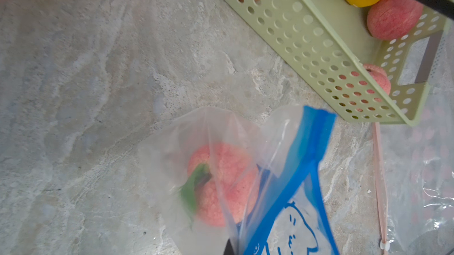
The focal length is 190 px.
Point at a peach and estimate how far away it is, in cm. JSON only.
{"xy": [393, 15], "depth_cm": 27.0}
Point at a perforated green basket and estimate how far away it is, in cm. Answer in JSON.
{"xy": [288, 0], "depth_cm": 17.1}
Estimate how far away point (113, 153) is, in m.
0.17
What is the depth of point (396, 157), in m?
0.34
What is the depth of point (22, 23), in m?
0.15
